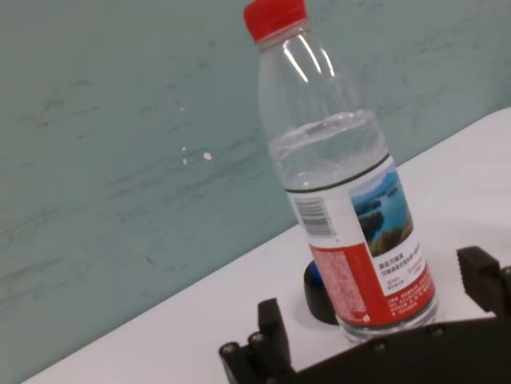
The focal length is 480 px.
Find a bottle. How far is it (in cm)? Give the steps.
Pixel: (334, 166)
Opposite edges: (282, 183), (386, 144)
Apparent span = √((386 − 282)² + (183 − 144)²) = 111 px
True span ≈ 6.1 cm
Distance = focal length × true span / apparent span = 480 × 6.1 / 111 = 26.4 cm
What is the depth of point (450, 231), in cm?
43.9
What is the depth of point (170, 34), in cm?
50.8
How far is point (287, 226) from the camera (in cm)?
59.5
